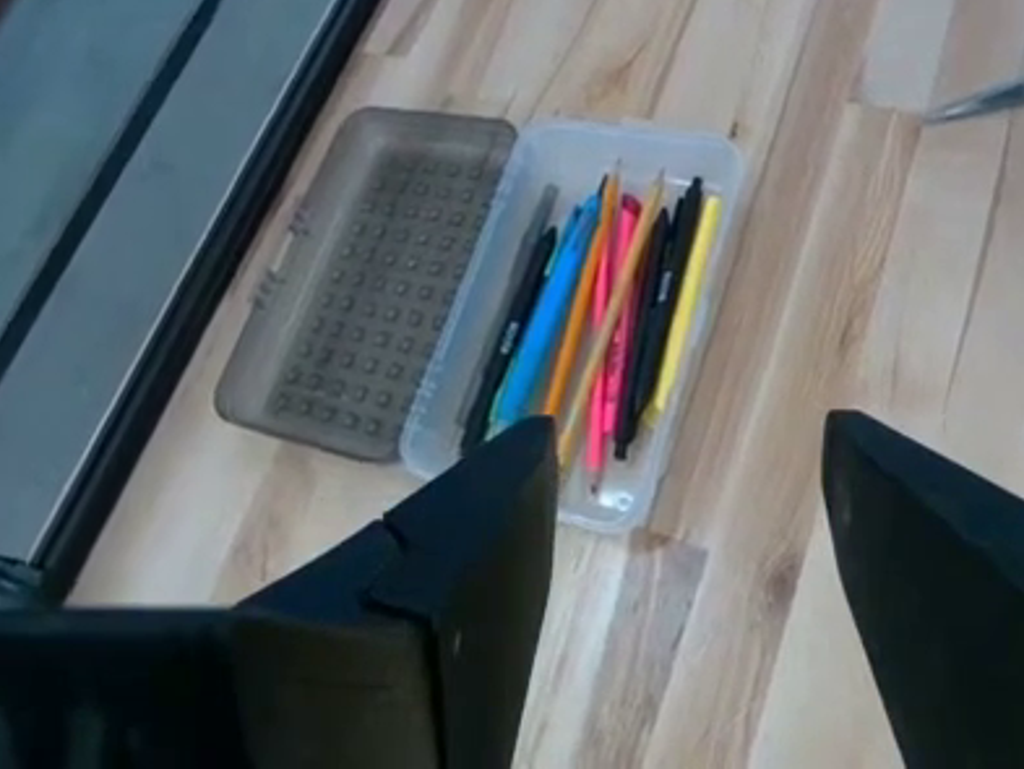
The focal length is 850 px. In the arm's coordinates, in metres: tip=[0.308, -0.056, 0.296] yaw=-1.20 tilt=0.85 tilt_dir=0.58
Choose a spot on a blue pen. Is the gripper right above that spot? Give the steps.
Blue pen: at (551, 311)
Going straight down, the gripper lands at: (803, 657)
Error right in the picture ≈ -0.117 m
Error up in the picture ≈ 0.175 m
Picture right, in the arm's axes = (cos(yaw), sin(yaw)) = (cos(-1.20), sin(-1.20)) = (0.362, -0.932)
Picture up, in the arm's axes = (-sin(yaw), cos(yaw)) = (0.932, 0.362)
Move = error right · picture right + error up · picture up = -0.117 · (0.362, -0.932) + 0.175 · (0.932, 0.362) = (0.121, 0.172) m
Goal = tip + move = (0.308, -0.056) + (0.121, 0.172) = (0.429, 0.116) m
Length of the move = √(0.121² + 0.172²) = 0.210 m
Lined up (within 0.02 m)? 0.210 ≥ 0.02, so no
